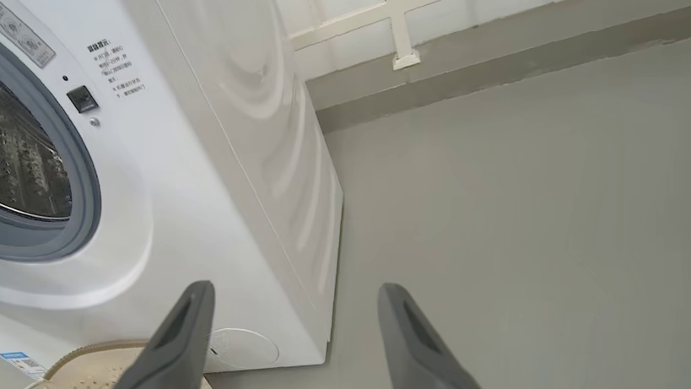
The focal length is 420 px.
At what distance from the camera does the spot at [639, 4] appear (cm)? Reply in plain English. Around 103.0 cm.
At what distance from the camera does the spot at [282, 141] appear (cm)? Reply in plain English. Around 56.0 cm.
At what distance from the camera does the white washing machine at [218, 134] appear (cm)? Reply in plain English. Around 39.1 cm.
